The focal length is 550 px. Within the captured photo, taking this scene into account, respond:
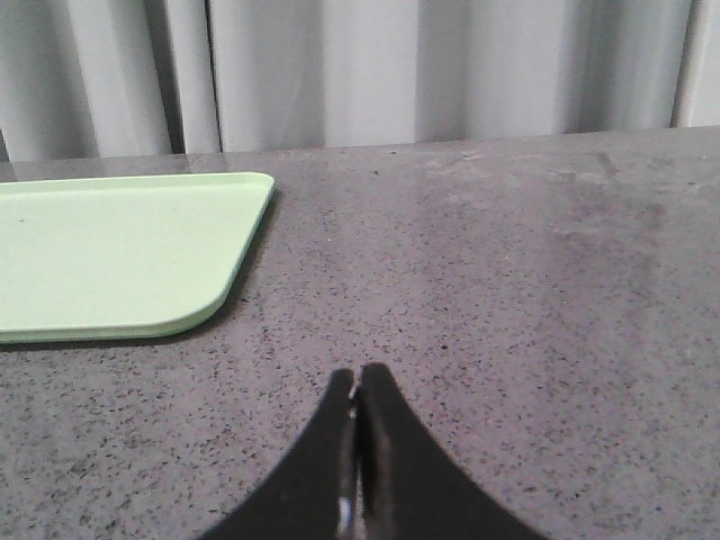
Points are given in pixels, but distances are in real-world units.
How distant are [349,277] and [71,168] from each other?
430 mm

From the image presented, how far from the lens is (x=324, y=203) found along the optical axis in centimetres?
48.1

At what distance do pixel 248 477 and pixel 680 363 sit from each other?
0.649 ft

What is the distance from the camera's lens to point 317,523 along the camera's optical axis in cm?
6.3

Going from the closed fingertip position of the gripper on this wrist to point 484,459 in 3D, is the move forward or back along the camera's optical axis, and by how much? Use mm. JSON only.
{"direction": "forward", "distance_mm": 95}

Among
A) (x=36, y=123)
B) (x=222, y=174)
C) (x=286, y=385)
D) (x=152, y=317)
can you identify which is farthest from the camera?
(x=36, y=123)

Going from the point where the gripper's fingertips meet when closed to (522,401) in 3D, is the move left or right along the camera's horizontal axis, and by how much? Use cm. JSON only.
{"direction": "right", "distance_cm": 6.8}

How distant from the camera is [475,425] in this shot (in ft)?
0.746

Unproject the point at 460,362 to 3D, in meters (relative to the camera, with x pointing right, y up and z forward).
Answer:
(0.050, -0.051, 0.265)

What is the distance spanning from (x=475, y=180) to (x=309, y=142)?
23.7 centimetres

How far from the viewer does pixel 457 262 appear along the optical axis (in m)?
0.361

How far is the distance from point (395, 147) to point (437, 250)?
0.917 ft

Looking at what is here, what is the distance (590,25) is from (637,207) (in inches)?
10.82

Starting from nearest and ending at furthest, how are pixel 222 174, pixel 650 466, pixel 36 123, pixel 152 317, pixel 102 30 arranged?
pixel 650 466
pixel 152 317
pixel 222 174
pixel 102 30
pixel 36 123

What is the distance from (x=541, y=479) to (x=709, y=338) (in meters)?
0.134

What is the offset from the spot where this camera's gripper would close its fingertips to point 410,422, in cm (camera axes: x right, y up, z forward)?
(0.6, 0.6, -2.8)

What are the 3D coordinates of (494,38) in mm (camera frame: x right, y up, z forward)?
(150, 237, 605)

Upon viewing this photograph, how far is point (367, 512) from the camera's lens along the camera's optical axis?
0.296 ft

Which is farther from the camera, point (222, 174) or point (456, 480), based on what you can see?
point (222, 174)

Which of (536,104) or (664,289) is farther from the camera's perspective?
(536,104)

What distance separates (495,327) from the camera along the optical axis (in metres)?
0.290

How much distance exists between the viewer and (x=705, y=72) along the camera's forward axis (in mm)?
608

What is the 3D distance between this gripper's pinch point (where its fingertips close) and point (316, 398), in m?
0.136

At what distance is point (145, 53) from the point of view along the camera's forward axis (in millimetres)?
624

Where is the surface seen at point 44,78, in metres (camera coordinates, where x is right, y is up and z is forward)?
(-0.356, 0.204, 0.638)

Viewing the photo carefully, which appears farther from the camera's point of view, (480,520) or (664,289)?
(664,289)

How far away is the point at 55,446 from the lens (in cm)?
23.0
